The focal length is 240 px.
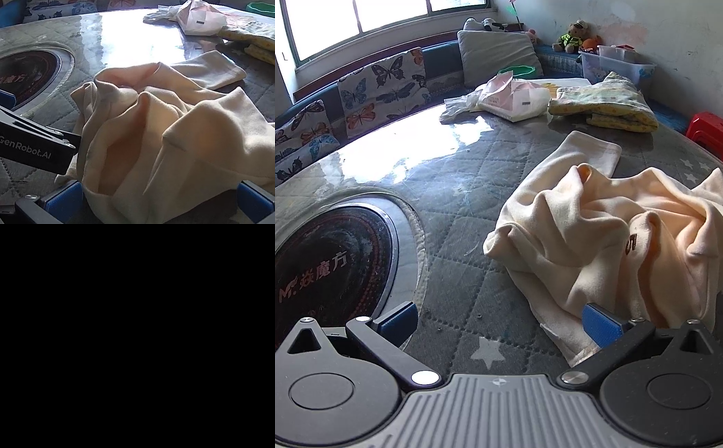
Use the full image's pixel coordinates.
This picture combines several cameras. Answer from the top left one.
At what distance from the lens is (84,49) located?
0.450 metres

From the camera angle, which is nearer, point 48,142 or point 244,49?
point 48,142

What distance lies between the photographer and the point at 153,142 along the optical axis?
189 mm

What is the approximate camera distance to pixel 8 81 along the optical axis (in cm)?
39.1

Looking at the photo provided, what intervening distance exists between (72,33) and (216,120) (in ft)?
1.506

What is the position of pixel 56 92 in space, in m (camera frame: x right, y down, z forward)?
(-0.119, -0.029, 0.338)

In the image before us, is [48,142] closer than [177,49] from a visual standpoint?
Yes

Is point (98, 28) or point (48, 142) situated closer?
point (48, 142)

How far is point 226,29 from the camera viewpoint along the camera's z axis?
0.425m

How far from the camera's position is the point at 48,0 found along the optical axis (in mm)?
1707

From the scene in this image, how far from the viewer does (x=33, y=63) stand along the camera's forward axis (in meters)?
0.431

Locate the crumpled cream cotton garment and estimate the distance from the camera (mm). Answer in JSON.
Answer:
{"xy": [185, 140], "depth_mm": 163}

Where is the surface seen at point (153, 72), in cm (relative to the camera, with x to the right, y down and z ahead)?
(1.7, -4.3, 26.1)

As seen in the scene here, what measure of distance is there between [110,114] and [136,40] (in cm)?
29.3

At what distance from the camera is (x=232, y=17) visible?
0.563 m

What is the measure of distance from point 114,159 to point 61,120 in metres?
0.127

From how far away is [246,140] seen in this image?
172 mm

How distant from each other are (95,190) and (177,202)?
0.207ft
